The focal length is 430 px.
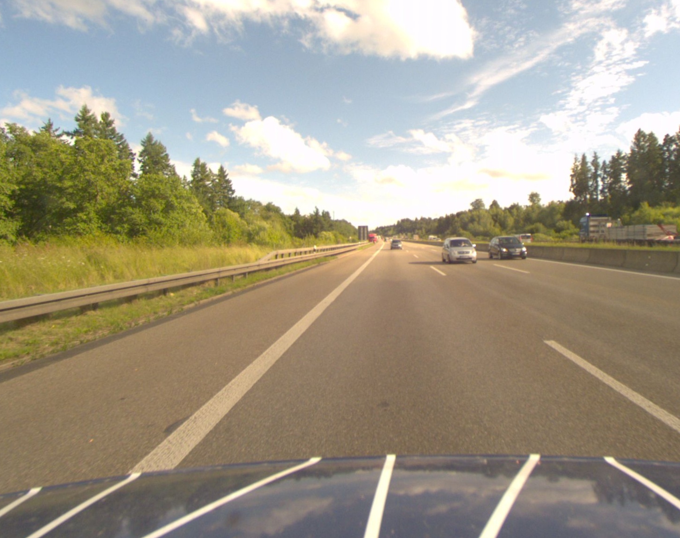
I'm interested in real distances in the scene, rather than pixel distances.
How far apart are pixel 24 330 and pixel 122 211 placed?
204 ft

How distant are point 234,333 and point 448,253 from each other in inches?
781

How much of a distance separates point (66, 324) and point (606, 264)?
68.8 ft

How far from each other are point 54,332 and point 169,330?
180 cm

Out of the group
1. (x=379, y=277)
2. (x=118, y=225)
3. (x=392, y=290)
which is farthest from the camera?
(x=118, y=225)

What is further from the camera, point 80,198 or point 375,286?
point 80,198

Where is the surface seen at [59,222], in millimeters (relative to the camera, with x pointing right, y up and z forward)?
(-36230, 6328, 60983)

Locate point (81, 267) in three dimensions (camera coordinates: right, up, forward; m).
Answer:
(-7.88, 0.12, 14.39)

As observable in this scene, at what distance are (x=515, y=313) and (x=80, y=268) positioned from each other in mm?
12948

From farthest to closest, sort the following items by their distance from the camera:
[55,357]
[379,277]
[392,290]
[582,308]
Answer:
[379,277], [392,290], [582,308], [55,357]

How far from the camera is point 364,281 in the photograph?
17143mm

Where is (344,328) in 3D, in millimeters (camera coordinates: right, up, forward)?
(154, -1110, 8248)

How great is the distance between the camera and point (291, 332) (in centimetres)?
816

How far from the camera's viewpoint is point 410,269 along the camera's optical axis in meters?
22.0

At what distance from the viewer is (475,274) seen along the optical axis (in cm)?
1818

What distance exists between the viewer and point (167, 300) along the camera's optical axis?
11.9 metres

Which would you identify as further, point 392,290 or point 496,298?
point 392,290

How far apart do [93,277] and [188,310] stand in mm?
5150

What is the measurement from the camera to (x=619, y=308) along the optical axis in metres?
8.73

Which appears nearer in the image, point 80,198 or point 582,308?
point 582,308

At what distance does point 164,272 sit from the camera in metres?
18.6

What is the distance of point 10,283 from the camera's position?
11.8 m

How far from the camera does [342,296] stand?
1283 cm
